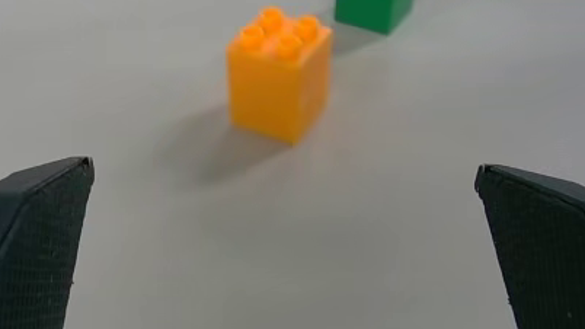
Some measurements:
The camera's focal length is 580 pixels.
7.2 centimeters of clearance, enough for the yellow-orange cube @ x=280, y=56? Write 1 for yes and 0 for no.
1
Camera distance of the yellow-orange cube @ x=280, y=56, in cm?
21.2
